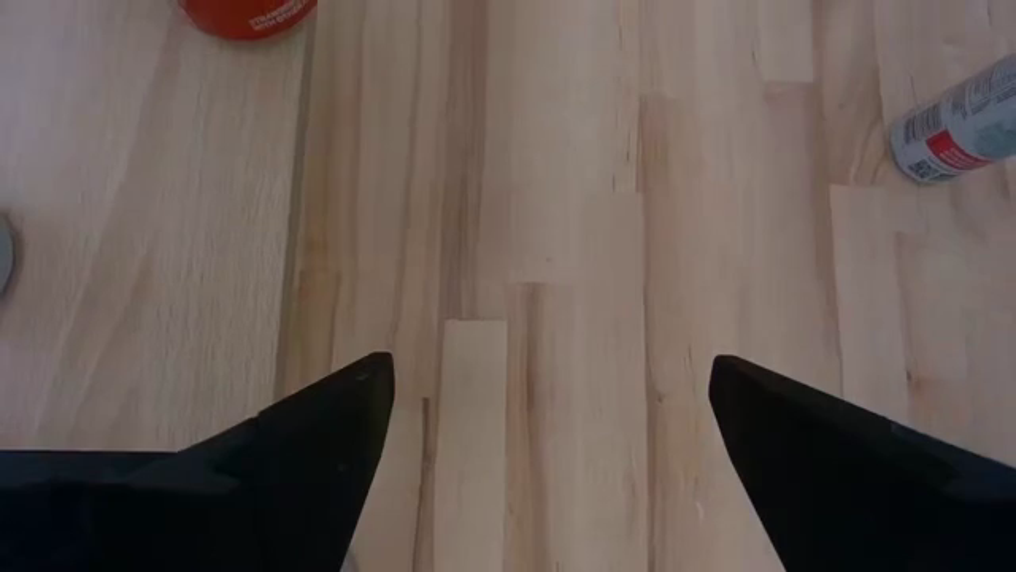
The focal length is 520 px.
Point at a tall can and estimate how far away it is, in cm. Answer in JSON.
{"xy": [954, 135], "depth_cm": 32.7}
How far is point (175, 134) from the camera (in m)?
0.199
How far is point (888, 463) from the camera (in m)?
0.064
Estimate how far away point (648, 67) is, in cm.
37.6
